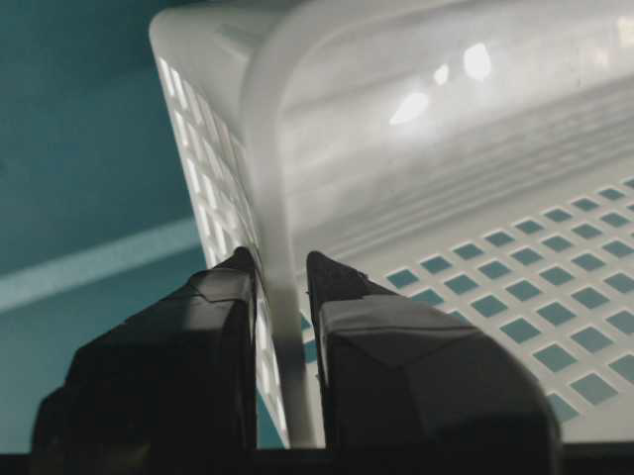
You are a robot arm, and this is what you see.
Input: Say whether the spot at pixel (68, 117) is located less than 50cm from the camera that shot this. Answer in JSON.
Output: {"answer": true}
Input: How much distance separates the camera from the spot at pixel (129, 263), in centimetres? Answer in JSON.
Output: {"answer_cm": 24.2}
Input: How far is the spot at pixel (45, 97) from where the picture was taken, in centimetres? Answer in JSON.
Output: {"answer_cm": 20.3}
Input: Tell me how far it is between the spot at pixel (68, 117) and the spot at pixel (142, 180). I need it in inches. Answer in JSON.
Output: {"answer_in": 1.4}
